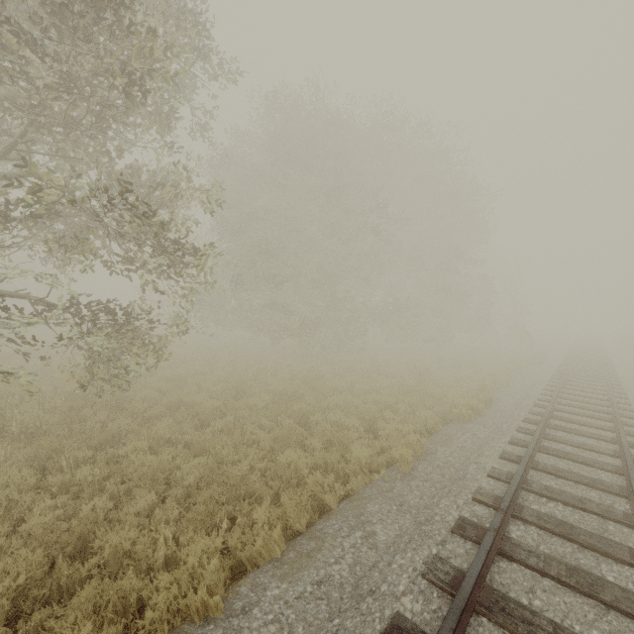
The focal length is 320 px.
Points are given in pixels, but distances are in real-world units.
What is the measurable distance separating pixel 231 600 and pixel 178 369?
1177cm

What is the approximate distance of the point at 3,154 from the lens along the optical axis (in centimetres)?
704

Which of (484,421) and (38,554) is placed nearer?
(38,554)

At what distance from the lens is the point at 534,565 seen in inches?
149

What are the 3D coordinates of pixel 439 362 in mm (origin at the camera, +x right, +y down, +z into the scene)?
(7628, 2810, 19766)

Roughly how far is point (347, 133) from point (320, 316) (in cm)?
1260

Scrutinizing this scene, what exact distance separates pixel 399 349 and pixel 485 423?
1420 centimetres

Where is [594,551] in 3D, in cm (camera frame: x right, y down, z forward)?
(360, 304, 411)

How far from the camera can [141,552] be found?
4.13 meters

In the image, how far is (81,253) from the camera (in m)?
6.18

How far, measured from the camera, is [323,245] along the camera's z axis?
18453 millimetres

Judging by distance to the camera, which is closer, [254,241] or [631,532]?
[631,532]

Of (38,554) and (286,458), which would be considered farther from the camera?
(286,458)

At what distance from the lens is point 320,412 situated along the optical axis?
9.12 m

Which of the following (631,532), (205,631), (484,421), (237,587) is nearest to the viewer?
(205,631)

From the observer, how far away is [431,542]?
4.15m

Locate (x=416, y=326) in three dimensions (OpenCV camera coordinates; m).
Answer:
(7.18, 0.68, 22.86)

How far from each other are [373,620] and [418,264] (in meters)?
23.2

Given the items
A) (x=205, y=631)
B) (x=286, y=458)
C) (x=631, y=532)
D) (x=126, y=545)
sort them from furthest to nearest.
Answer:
(x=286, y=458), (x=631, y=532), (x=126, y=545), (x=205, y=631)

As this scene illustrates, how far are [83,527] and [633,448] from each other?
36.1ft

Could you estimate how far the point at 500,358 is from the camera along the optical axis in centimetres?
2277

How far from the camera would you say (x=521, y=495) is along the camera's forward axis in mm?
5301
